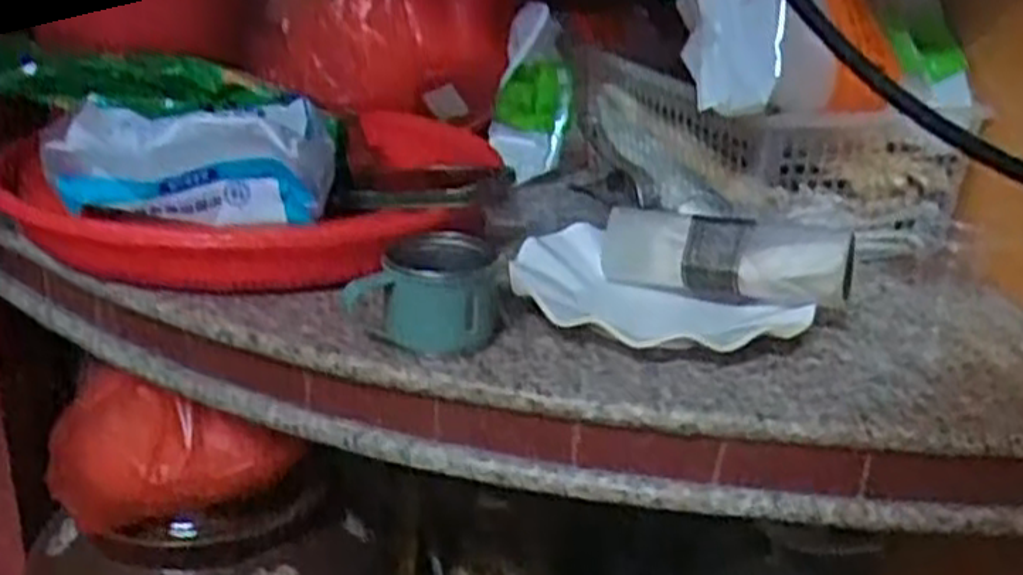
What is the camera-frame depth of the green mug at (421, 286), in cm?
57.2
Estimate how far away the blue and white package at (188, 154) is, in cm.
60.7
